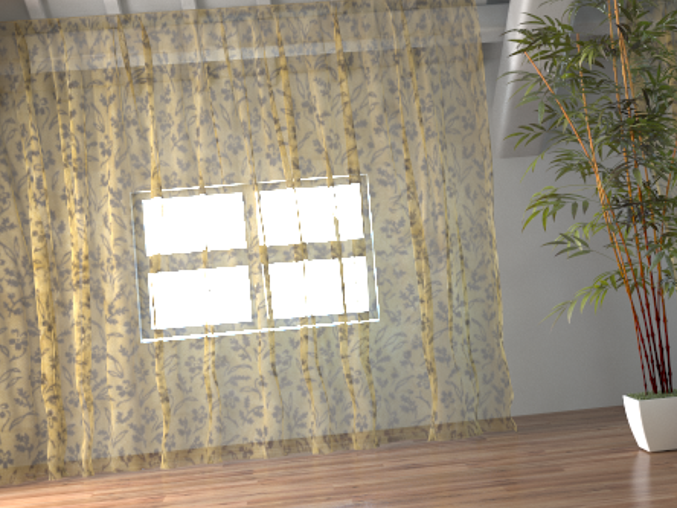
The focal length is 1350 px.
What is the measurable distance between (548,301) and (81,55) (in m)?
8.71

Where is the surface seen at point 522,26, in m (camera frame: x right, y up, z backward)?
(1.02, 1.26, -7.39)

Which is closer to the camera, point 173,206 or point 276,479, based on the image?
point 276,479

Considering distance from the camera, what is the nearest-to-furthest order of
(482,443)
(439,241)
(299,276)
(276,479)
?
(276,479), (482,443), (439,241), (299,276)

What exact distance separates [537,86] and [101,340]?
914 cm

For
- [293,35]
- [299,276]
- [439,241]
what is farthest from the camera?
[299,276]

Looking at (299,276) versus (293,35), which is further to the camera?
(299,276)

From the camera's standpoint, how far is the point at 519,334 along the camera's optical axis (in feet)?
28.3

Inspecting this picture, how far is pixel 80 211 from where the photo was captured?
15.9 metres

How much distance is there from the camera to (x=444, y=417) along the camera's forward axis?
1374cm

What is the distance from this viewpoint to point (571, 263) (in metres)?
8.64

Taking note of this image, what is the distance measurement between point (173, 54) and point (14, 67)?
2124mm

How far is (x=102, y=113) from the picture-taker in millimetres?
15721

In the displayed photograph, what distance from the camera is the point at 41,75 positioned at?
16.3m

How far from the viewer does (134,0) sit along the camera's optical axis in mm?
7827

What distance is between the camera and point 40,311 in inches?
831

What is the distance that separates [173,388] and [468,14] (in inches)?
207

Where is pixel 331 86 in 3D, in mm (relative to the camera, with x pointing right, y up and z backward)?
(-73, 1848, -14862)

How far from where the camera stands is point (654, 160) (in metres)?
6.33

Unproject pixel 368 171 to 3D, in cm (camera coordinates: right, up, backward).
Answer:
(32, 89, -1459)

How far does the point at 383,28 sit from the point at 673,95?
8278 mm

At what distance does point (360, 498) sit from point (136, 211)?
938cm

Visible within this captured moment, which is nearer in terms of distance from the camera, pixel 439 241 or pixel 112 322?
pixel 439 241
